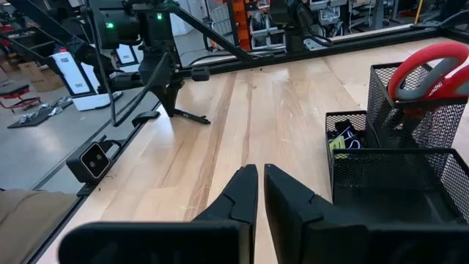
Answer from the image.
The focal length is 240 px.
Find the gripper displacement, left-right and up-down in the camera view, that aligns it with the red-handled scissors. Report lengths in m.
0.129 m right, then 0.052 m up
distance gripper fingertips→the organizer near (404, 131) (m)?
about 0.193 m
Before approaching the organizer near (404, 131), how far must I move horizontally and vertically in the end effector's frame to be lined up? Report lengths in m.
0.152 m right, then 0.022 m down
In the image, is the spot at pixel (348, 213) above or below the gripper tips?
below
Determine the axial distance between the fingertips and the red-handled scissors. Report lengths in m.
about 0.064 m
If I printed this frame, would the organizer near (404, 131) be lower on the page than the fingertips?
no
